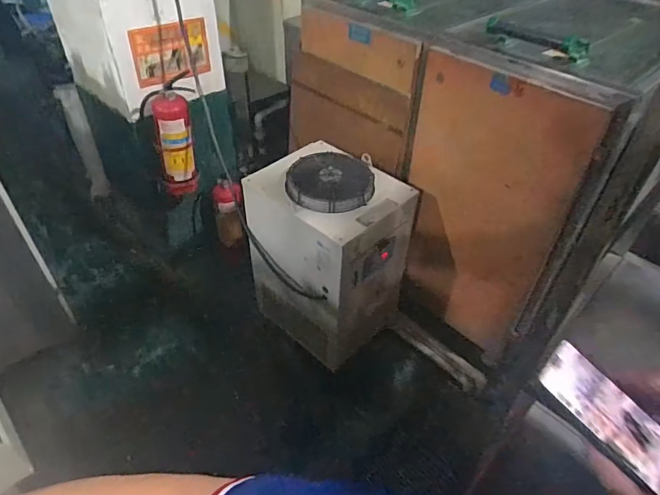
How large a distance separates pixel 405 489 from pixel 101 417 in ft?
3.597

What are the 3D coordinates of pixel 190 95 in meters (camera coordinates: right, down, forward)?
(-0.467, -0.511, 1.533)

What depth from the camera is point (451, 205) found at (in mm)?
1414

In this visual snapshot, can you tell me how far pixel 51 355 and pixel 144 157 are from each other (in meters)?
0.793

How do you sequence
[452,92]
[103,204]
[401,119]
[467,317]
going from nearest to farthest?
[452,92] < [401,119] < [467,317] < [103,204]

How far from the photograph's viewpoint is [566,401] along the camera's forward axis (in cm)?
45.2

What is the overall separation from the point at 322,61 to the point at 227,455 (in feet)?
4.692

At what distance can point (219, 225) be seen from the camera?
6.419 ft

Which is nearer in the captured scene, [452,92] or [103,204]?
[452,92]

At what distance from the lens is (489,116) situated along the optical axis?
1.188 meters

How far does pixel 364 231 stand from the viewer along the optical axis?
124.4cm

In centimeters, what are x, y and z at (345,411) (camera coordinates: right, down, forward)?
(5.3, 55.7, 155.1)

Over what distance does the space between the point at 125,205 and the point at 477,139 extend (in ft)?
5.104

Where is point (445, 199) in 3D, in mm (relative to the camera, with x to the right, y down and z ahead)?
(357, -148, 1419)

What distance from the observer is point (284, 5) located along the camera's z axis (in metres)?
1.654

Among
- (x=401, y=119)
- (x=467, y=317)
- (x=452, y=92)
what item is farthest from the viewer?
(x=467, y=317)

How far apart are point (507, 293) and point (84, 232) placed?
5.822 ft

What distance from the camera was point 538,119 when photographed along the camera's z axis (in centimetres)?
107.7

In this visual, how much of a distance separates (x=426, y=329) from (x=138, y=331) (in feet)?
4.057

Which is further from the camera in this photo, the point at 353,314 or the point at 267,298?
the point at 267,298

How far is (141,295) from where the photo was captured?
2.025m

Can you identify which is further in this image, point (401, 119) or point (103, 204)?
point (103, 204)

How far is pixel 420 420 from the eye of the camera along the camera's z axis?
151.7 cm
